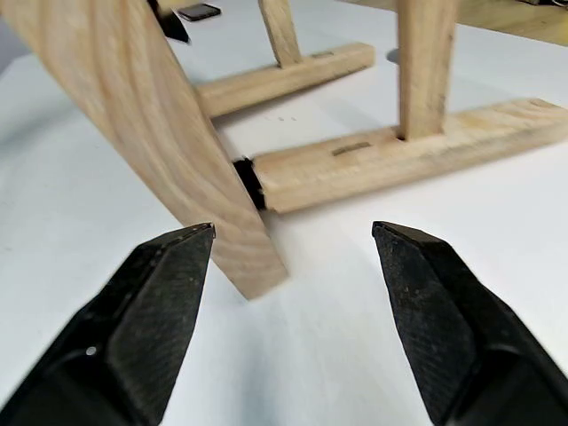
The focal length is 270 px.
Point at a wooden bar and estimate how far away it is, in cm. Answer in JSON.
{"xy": [105, 49], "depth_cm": 7.9}
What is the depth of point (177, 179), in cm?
10.5
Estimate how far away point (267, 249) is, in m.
0.134
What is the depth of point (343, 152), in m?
0.170
